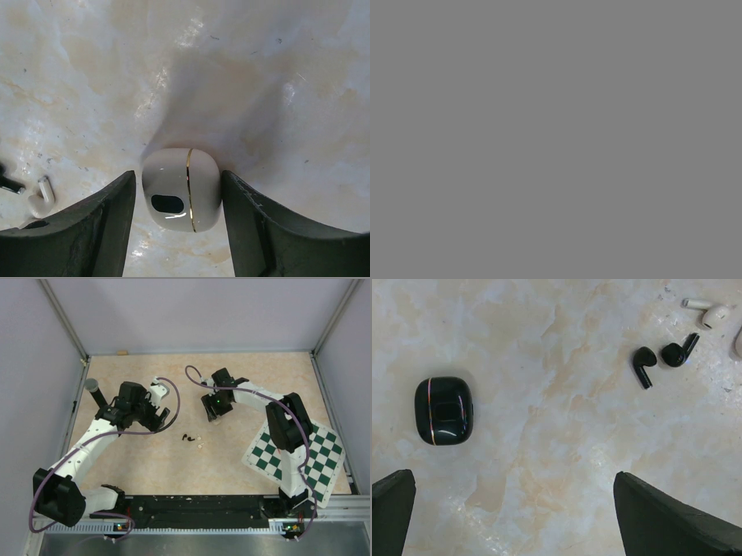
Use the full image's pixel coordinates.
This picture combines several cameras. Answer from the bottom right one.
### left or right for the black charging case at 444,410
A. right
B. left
B

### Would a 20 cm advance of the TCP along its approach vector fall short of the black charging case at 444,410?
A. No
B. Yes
A

